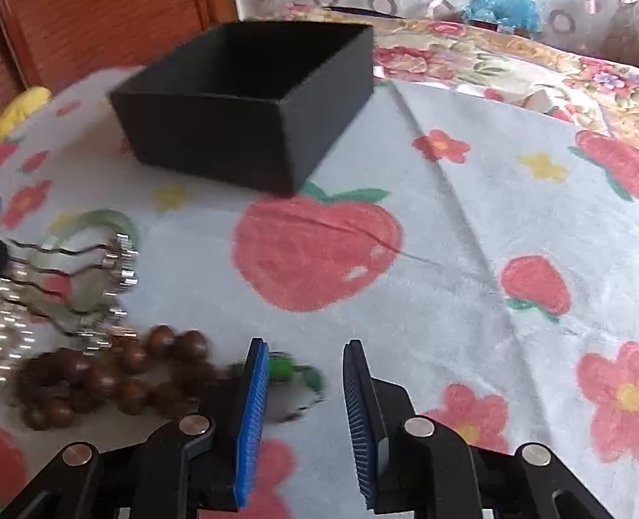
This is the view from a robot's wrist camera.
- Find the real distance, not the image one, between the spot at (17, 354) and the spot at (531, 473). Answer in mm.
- 201 mm.
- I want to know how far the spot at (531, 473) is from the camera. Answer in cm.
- 6.0 cm.
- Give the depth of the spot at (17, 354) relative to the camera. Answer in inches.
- 5.4 in.
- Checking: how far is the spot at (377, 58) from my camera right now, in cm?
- 97.3 cm.
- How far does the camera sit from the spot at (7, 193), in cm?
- 24.5 cm.
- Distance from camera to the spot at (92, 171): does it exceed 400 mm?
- No.
